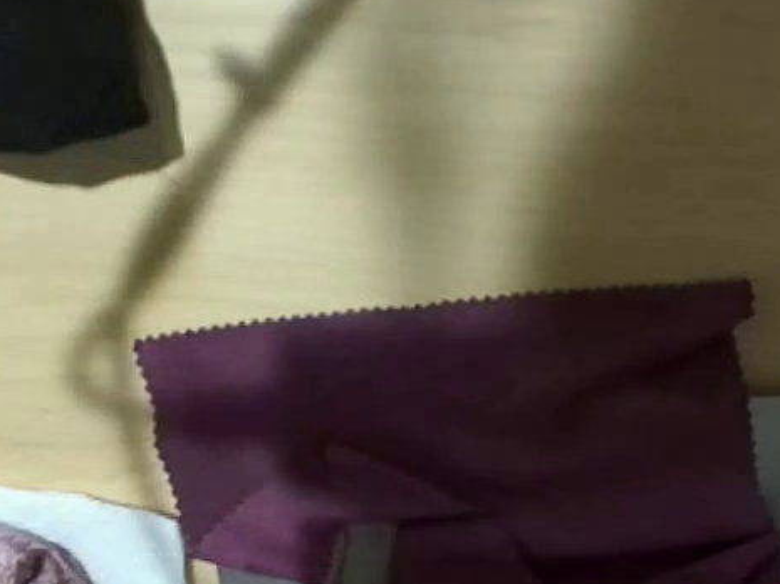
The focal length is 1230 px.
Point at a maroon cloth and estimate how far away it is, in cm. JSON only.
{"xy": [524, 425], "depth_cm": 34.1}
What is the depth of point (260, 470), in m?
0.35
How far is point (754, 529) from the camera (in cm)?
34.6
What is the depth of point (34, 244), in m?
0.33
